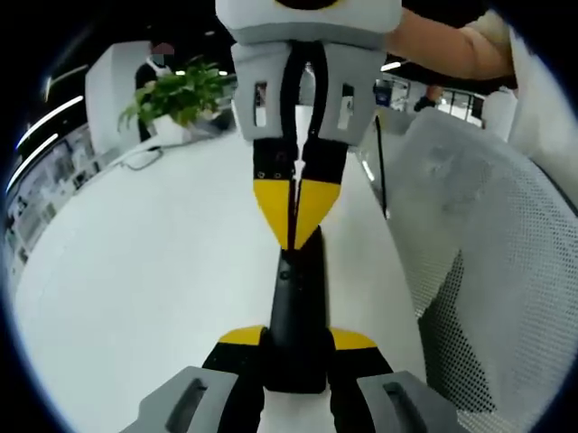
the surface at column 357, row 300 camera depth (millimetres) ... 152
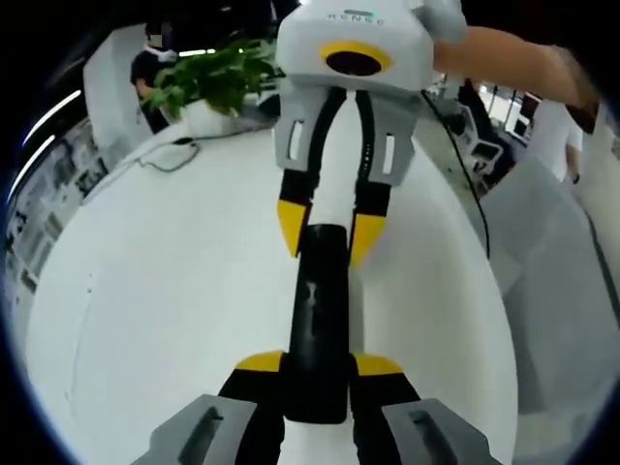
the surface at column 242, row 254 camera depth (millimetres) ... 216
